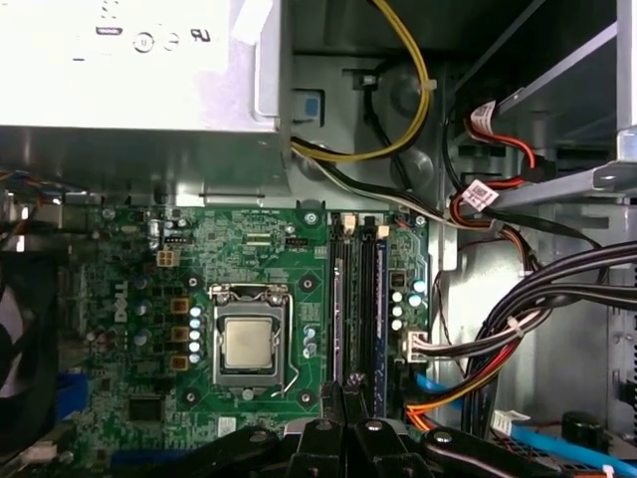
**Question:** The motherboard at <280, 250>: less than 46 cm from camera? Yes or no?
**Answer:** yes

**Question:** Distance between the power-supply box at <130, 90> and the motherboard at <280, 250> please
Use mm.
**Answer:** 155 mm

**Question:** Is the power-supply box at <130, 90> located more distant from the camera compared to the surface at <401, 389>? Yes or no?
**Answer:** no

